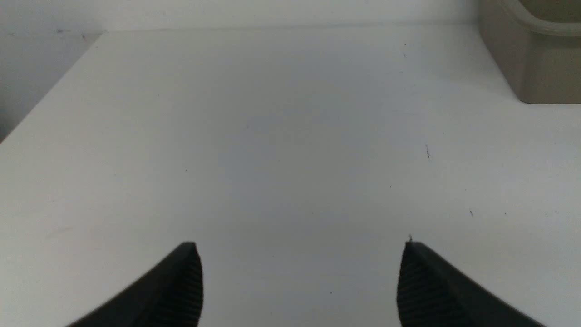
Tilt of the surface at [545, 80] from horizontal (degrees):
76°
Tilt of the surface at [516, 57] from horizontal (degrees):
76°
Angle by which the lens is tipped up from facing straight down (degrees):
48°
